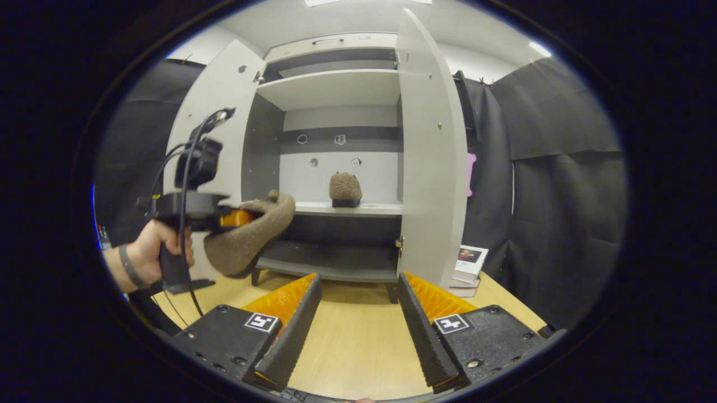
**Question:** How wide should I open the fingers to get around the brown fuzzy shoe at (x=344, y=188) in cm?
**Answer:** Approx. 6.8cm.

